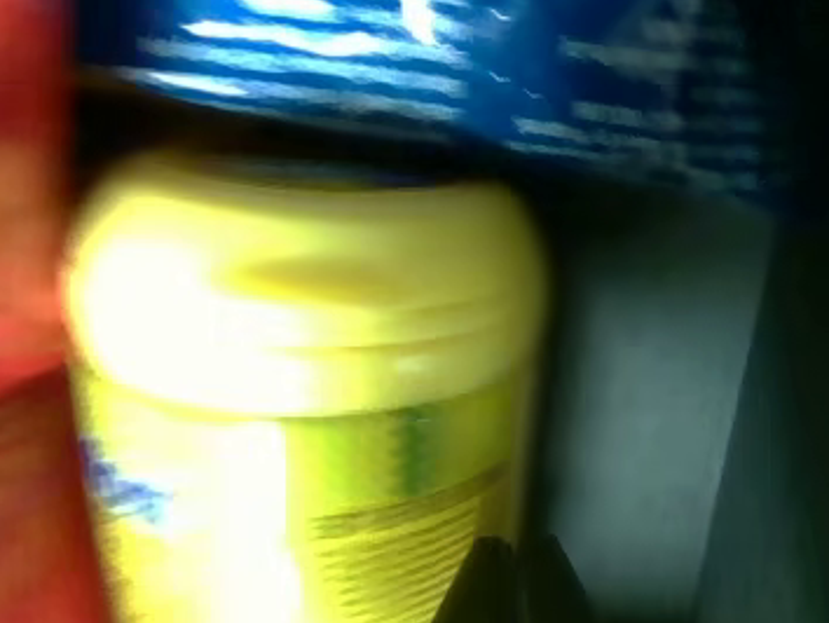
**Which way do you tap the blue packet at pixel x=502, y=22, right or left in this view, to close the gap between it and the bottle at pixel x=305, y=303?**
left

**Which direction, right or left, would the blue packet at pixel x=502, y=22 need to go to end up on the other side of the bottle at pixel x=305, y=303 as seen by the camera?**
left

